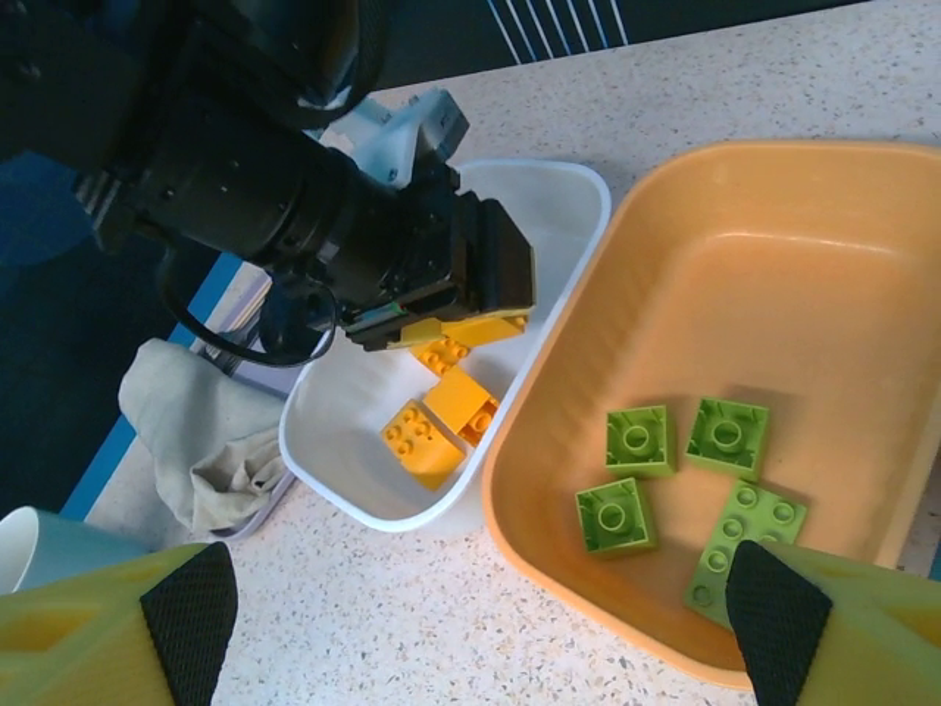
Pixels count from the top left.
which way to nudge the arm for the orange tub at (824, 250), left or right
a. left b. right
b
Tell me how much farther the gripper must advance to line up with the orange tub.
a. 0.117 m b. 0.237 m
b
